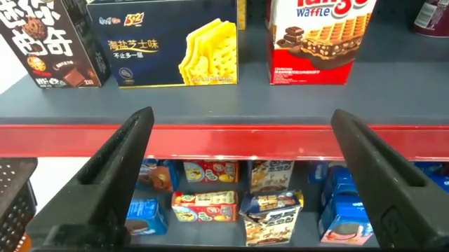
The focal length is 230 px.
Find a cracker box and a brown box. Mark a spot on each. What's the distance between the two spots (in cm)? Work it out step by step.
Cracker box: at (169, 38), depth ≈ 25.8 cm
Brown box: at (47, 33), depth ≈ 25.8 cm
Gap across the image ≈ 13.8 cm
Depth gap = 25.8 − 25.8 = 0.0 cm
Distance = √(gap across the image² + depth gap²) = √(13.8² + 0.0²) = 13.8 cm
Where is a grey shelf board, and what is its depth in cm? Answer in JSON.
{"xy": [395, 92], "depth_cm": 28.4}
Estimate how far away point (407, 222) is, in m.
0.07
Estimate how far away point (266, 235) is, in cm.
50.1
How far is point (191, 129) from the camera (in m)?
0.25
